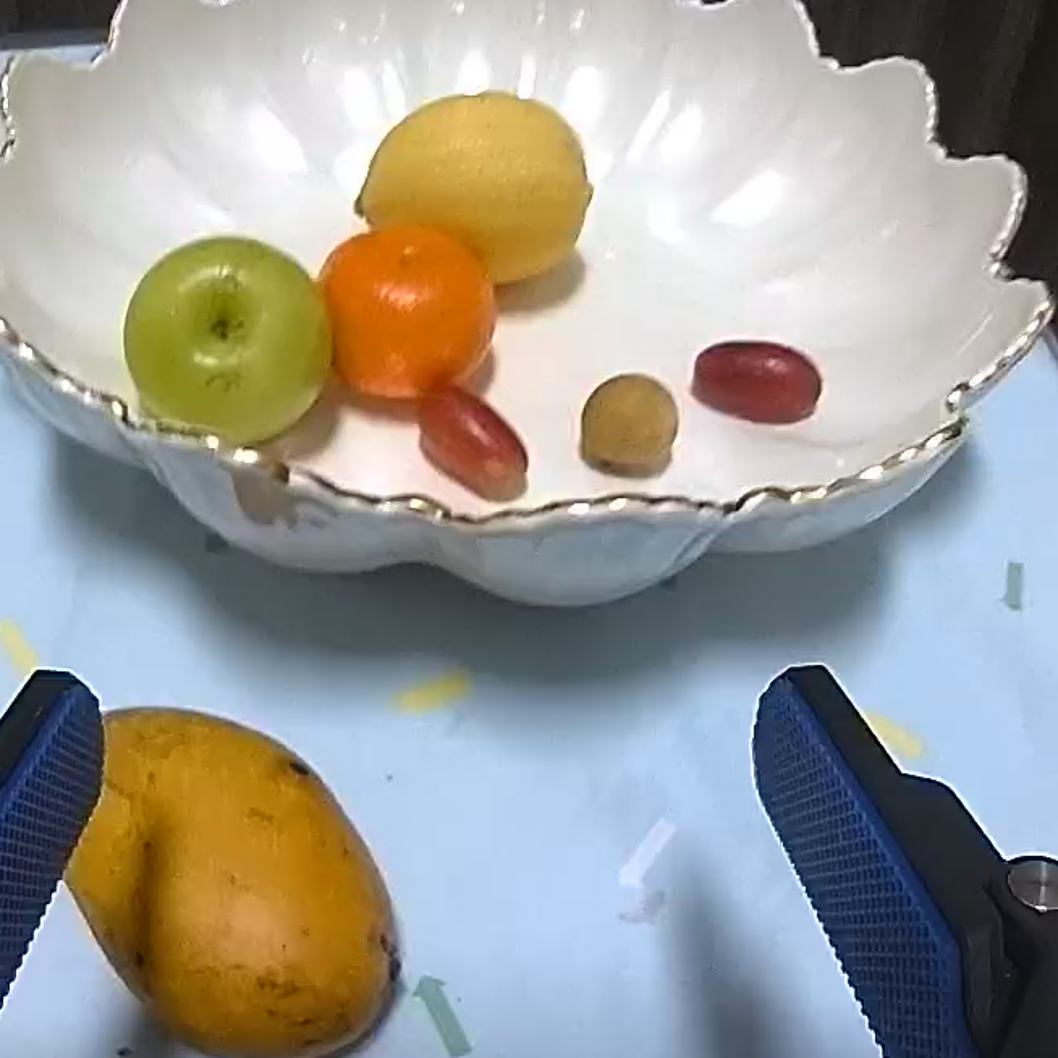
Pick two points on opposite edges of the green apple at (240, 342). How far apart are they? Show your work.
Actual size ≈ 4.6 cm
Edge pixels: (123, 342), (330, 342)
Size in the image = 330 - 123 = 207 px
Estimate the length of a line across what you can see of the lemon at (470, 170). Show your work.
Actual size ≈ 5.8 cm
Edge pixels: (388, 132), (583, 223)
Size in the image = √((583 - 388)² + (223 - 132)²) = 215 px
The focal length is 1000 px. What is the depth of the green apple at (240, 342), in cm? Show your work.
Depth = focal length · actual size / size in the image = 1000 · 4.6 / 207 = 22.2 cm
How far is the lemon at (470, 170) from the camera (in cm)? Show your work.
Depth = focal length · actual size / size in the image = 1000 · 5.8 / 215 = 27.0 cm
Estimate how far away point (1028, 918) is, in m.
0.065
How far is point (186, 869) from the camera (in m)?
0.140
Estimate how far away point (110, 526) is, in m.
0.231
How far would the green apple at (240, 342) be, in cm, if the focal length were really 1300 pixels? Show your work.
Depth = focal length · actual size / size in the image = 1300 · 4.6 / 207 = 28.9 cm
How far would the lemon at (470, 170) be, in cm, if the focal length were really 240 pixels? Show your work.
Depth = focal length · actual size / size in the image = 240 · 5.8 / 215 = 6.5 cm
